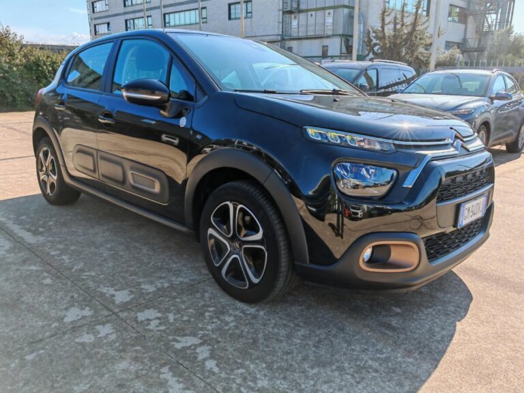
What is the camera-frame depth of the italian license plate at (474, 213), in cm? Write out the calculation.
Edges: (486, 194), (457, 227)
Real span parallel to the image plane ≈ 21.0 cm
Apparent span = √((486 - 457)² + (227 - 194)²) = 44 px
Focal length ≈ 410 px
Distance from the camera = focal length · real span / apparent span = 410 · 21.0 / 44 = 195.7 cm
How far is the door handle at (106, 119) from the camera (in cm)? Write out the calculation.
Edges: (97, 119), (115, 120)
Real span parallel to the image plane ≈ 11.7 cm
Apparent span = √((115 - 97)² + (120 - 119)²) = 18 px
Distance from the camera = focal length · real span / apparent span = 410 · 11.7 / 18 = 266.5 cm
